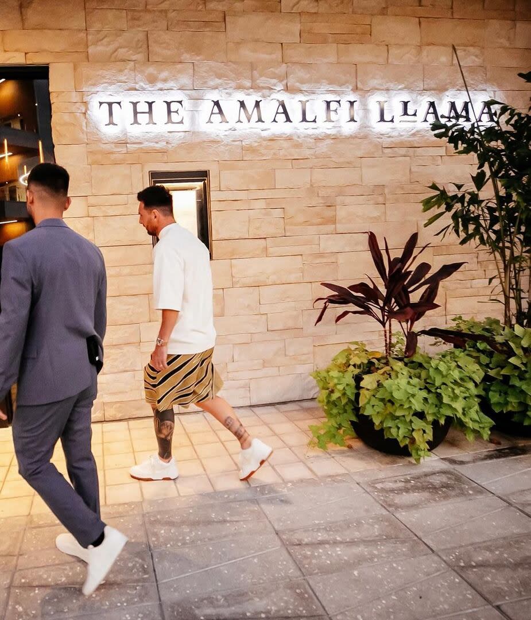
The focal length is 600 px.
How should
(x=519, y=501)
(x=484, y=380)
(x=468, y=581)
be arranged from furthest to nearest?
(x=484, y=380)
(x=519, y=501)
(x=468, y=581)

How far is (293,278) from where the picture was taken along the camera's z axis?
455cm

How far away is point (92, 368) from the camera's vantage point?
2.38m

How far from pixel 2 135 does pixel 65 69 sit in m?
0.62

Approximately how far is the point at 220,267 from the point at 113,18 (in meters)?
1.84

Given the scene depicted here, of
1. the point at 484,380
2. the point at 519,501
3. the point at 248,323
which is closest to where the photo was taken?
the point at 519,501

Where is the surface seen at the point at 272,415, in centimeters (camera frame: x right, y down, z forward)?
(5, 77, 436)

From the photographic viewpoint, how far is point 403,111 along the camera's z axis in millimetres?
4613

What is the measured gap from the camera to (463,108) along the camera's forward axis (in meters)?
4.74

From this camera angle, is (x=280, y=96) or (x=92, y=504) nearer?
(x=92, y=504)

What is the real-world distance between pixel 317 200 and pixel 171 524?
105 inches

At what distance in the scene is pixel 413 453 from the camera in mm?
3295

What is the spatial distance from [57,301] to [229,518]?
134 cm

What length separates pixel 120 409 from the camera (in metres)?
4.33

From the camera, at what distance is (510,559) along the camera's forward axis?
2396mm

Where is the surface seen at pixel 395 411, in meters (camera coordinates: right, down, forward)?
(0.72, 0.56, 3.29)

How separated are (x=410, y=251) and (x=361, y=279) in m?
1.15

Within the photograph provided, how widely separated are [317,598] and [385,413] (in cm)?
134

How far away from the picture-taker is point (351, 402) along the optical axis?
355 cm

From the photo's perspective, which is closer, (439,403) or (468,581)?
(468,581)

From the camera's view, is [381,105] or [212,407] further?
[381,105]

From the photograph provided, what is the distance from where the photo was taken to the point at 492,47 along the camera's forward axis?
4.73m

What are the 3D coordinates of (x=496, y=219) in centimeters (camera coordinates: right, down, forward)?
(152, -60, 394)
